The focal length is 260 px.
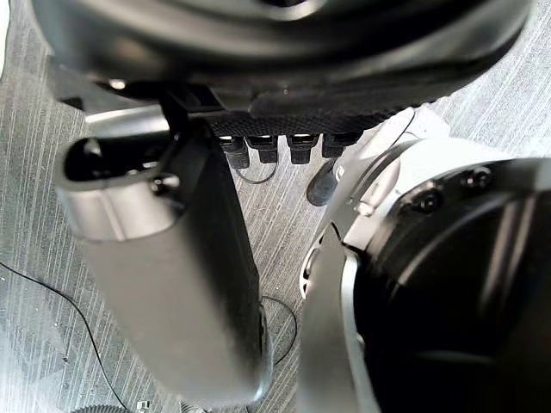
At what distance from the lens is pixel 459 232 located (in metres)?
0.094

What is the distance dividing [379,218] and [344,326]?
2.33 inches

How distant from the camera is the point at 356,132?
0.098m

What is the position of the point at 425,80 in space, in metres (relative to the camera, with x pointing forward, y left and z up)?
(0.050, -0.028, 0.025)

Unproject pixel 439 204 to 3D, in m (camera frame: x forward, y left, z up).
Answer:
(0.104, -0.063, 0.002)

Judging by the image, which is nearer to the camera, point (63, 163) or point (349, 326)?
point (63, 163)

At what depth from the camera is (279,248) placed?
0.702m

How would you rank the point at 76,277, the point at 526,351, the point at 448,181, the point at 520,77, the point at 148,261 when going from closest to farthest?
1. the point at 148,261
2. the point at 526,351
3. the point at 448,181
4. the point at 520,77
5. the point at 76,277

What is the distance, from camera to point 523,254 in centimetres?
8.6

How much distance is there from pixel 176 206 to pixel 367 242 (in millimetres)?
105

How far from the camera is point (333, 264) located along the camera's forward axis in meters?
0.114

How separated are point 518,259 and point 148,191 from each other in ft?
0.365

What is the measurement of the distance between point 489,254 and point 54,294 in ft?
3.728

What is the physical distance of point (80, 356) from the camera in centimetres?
90.0

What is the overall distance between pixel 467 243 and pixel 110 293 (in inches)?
4.23

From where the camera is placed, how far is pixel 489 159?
186 mm

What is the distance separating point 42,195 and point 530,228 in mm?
1014

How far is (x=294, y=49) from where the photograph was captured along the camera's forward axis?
0.135 ft

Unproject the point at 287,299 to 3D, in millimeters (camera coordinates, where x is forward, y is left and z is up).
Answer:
(735, -24, -252)

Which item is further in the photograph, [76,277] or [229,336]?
[76,277]

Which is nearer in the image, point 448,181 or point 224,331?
point 224,331

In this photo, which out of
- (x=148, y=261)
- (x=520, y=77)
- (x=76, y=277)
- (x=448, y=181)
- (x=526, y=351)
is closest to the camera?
(x=148, y=261)

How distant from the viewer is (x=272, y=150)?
0.392ft
